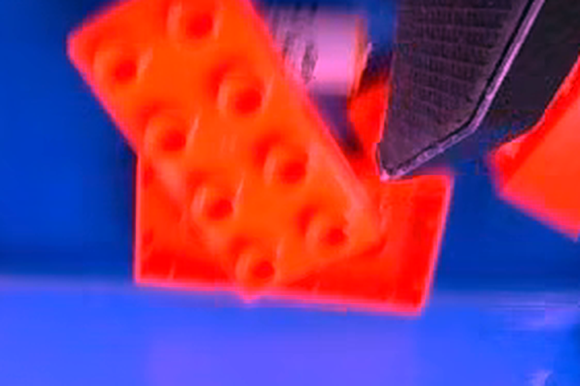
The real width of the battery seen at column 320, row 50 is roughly 0.016 metres.
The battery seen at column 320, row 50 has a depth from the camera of 0.147 metres.
